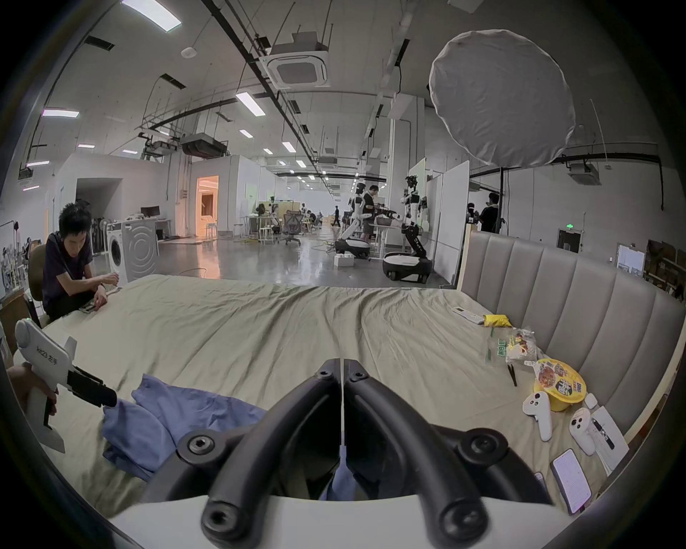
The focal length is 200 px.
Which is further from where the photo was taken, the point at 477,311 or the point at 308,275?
the point at 308,275

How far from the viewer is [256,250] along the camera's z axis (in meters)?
4.48

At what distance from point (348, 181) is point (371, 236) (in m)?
3.08

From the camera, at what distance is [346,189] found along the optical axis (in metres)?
6.65

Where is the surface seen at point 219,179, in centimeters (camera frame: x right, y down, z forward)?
(-437.1, -335.6, 580.9)

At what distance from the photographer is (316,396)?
0.242ft

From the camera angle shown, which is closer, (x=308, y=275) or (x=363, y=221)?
(x=308, y=275)

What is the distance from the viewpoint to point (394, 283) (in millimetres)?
2753

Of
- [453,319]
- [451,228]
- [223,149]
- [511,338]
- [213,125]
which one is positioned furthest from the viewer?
[223,149]

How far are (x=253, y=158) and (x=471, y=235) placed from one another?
8.25 metres

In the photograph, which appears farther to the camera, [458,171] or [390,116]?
[390,116]

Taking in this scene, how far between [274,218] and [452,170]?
5.16 meters

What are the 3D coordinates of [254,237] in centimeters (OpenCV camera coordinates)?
(-280.2, -118.7, 599.0)

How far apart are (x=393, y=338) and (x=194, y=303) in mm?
764

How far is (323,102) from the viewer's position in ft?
16.36

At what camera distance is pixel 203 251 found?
4.20 meters

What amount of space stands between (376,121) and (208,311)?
7230mm

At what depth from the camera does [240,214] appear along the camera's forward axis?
6.31 meters

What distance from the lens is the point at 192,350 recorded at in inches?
16.62

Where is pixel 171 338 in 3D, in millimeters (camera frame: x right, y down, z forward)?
(-512, 190, 442)

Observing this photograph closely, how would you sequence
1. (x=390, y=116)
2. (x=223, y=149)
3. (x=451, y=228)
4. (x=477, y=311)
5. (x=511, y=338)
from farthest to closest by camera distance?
1. (x=223, y=149)
2. (x=390, y=116)
3. (x=451, y=228)
4. (x=477, y=311)
5. (x=511, y=338)

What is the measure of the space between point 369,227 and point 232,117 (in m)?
6.12

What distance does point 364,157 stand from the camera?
21.787ft
